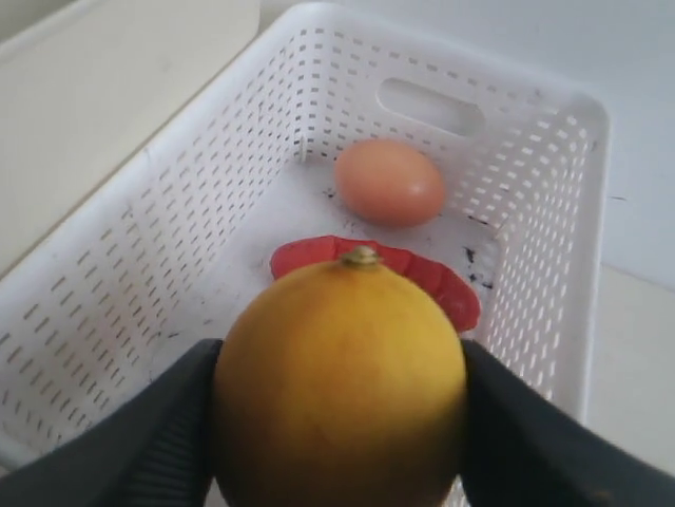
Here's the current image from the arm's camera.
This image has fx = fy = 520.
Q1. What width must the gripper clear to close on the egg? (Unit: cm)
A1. 5.5

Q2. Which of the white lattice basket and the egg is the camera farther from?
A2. egg

